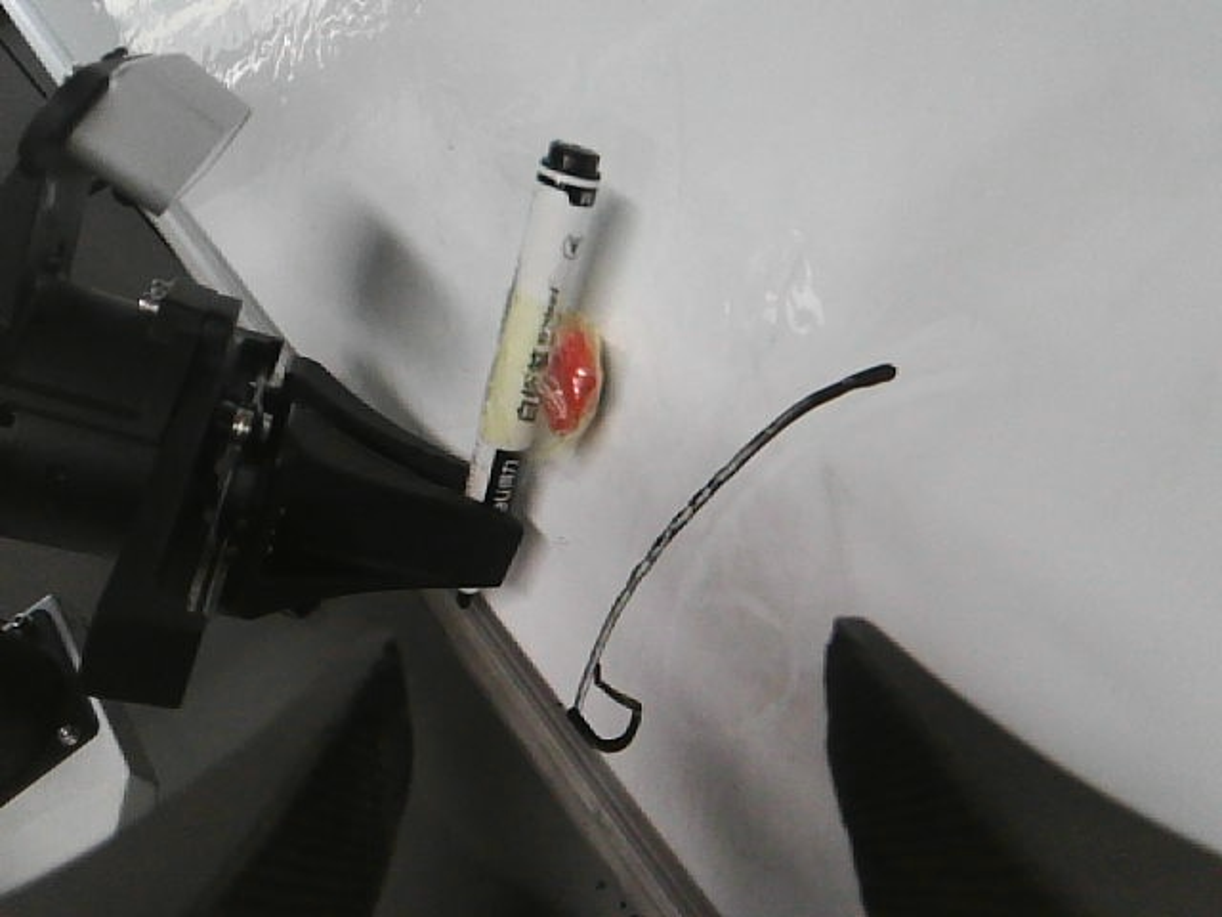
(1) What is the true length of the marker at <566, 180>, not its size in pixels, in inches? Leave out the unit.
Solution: 4.0
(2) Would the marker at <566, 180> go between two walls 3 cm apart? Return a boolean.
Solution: true
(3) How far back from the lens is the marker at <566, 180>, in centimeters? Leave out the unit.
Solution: 24.0
